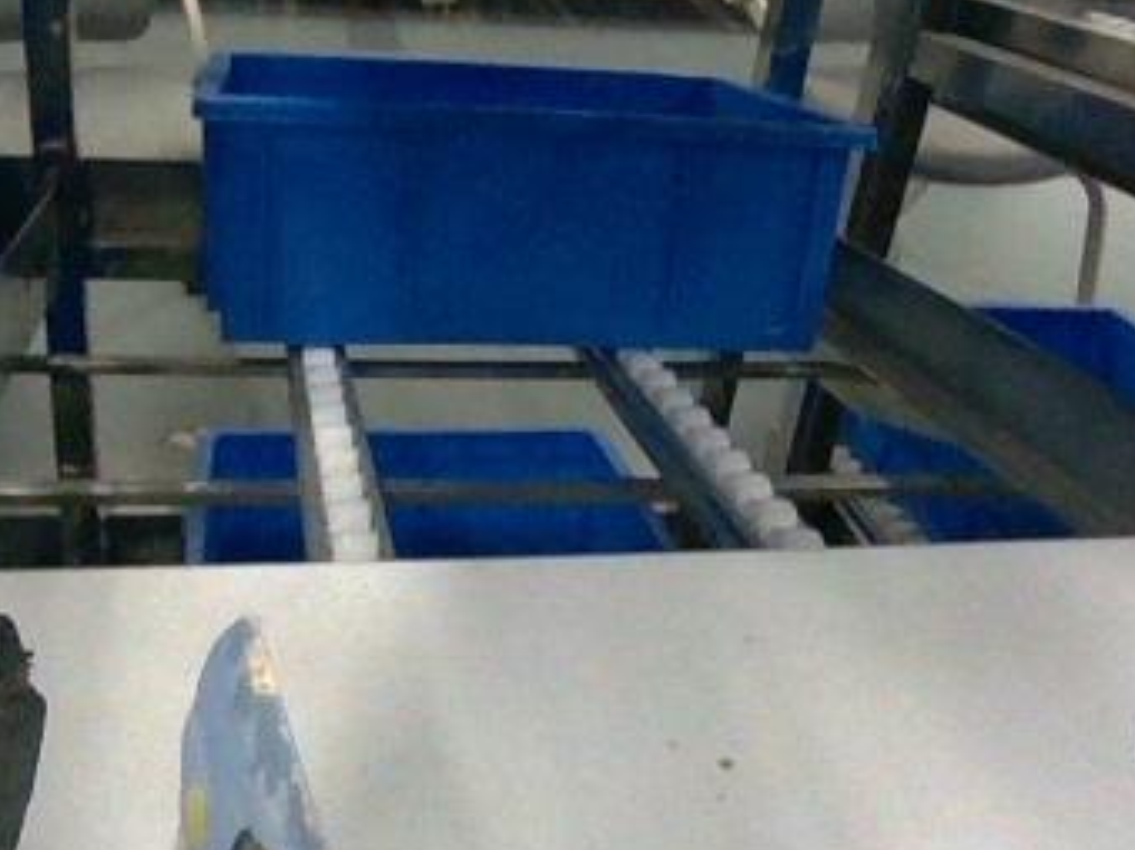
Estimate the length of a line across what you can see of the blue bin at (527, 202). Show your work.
Real span ~ 44.9 cm
Edges: (204, 198), (837, 207)
Span in pixels = sqrt((837 - 204)**2 + (207 - 198)**2) = 633 px
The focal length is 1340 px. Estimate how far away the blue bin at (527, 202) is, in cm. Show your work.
Depth = focal length * real span / span in pixels = 1340 * 44.9 / 633 = 95.0 cm
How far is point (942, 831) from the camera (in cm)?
43.9
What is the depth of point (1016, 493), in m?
0.912
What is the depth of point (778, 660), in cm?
50.3
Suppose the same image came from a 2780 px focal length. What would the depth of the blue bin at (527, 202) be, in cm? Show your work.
Depth = focal length * real span / span in pixels = 2780 * 44.9 / 633 = 197.2 cm
